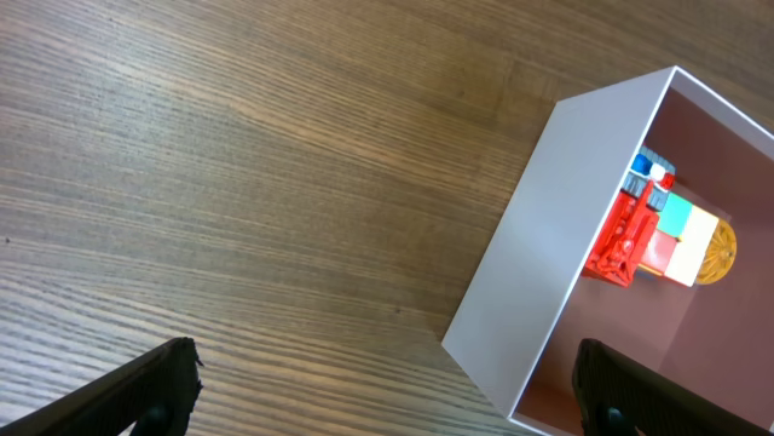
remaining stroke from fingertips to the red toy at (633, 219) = 12.2cm.
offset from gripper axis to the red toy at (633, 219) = Right by 13.5cm / down by 2.2cm.
